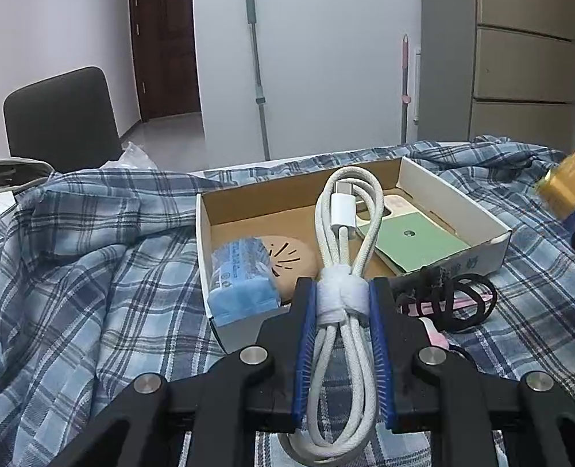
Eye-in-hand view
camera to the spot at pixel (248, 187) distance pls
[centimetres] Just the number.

36.6

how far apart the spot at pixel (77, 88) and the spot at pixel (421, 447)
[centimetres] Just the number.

110.1

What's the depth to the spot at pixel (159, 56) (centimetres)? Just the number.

348.6

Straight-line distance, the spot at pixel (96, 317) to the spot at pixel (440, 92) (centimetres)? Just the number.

135.3

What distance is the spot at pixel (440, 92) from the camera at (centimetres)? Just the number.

119.8

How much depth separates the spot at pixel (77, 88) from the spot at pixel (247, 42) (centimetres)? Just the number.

41.9

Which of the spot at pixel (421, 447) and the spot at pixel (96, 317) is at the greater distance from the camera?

spot at pixel (96, 317)

